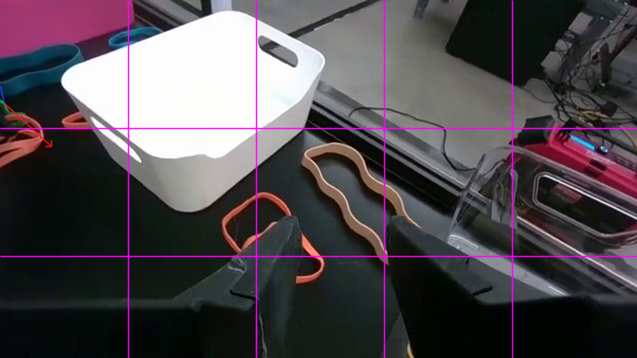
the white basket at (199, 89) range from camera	351 mm
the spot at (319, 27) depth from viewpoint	2311 mm
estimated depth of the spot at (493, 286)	62 mm
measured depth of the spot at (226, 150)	255 mm
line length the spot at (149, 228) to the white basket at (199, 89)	161 mm
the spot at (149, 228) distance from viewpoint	268 mm
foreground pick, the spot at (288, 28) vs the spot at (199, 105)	the spot at (199, 105)
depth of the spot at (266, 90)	371 mm
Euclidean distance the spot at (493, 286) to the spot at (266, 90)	344 mm
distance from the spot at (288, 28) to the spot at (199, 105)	2112 mm
